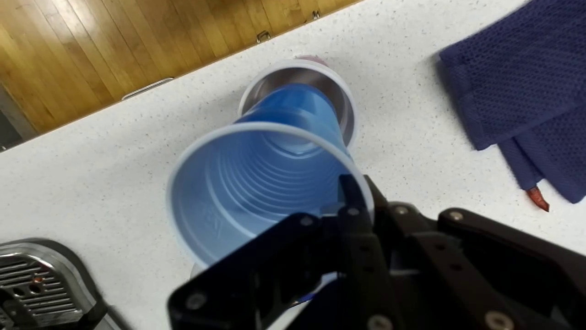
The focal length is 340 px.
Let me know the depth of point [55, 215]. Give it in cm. 49.9 cm
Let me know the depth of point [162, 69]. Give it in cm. 129.2 cm
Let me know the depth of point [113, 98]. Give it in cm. 137.5 cm
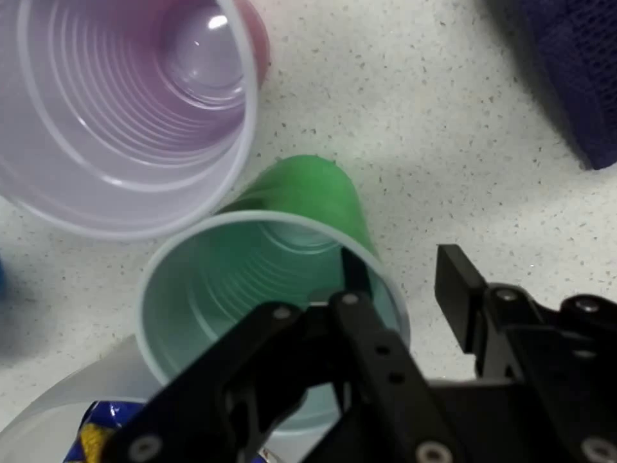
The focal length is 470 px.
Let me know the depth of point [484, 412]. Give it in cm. 8.9 cm
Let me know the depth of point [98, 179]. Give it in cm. 16.4 cm
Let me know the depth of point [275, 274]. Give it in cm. 25.2 cm
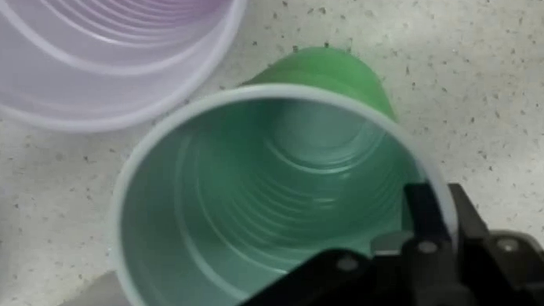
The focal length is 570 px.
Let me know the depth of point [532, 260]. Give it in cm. 11.7 cm
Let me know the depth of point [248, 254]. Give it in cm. 21.1 cm
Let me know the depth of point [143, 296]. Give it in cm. 16.6 cm
